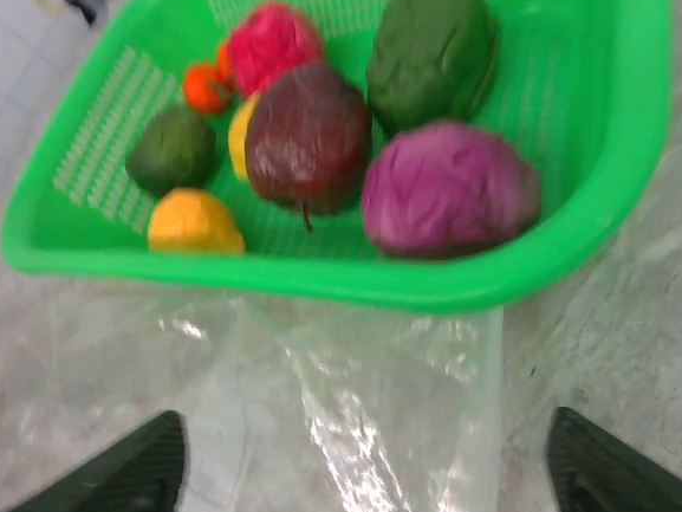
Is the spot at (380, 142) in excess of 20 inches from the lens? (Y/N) N
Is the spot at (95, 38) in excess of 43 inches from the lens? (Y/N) N
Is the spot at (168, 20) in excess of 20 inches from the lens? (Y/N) N
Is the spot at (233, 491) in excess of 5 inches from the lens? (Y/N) Y
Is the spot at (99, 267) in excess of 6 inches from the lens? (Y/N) Y
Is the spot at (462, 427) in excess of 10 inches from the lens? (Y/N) N
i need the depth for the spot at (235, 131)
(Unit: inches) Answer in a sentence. The spot at (235, 131) sits about 12.2 inches away.
